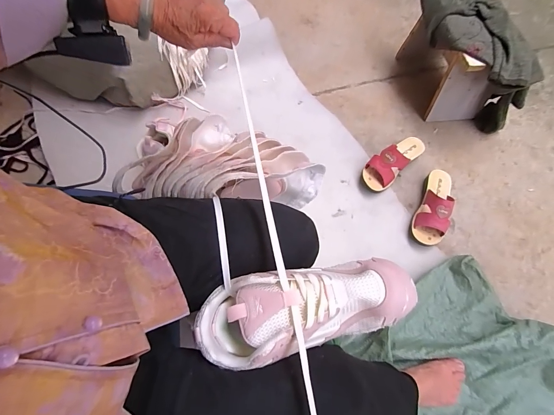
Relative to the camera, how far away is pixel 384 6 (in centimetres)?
120.5

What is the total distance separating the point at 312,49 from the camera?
3.526 feet

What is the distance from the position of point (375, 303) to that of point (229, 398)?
0.18m

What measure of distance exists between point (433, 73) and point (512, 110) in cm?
27.3

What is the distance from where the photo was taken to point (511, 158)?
0.90m

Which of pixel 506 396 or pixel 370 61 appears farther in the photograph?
pixel 370 61

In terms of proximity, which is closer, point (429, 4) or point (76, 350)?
point (76, 350)

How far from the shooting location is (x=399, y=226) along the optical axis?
0.78m

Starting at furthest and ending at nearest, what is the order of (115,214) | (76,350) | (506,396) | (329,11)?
(329,11)
(506,396)
(115,214)
(76,350)

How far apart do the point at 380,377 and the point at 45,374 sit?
0.41 metres

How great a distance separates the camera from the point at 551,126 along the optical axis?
0.95 m

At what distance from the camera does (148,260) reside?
0.34 m

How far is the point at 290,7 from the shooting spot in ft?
3.75

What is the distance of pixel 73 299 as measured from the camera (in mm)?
193

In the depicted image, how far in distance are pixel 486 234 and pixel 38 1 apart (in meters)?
0.97

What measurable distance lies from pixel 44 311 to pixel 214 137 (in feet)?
1.49

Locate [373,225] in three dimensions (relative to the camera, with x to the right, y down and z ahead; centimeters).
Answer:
(25.2, 4.6, 78.2)

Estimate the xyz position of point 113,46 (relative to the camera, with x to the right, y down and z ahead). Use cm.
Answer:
(-18.4, -18.1, 33.8)

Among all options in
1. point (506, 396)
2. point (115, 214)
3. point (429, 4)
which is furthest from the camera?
point (429, 4)

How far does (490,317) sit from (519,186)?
1.368ft

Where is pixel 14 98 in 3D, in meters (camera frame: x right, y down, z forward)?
(-0.788, -0.327, 0.901)

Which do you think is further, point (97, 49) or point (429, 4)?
point (429, 4)

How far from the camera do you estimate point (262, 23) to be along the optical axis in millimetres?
1013
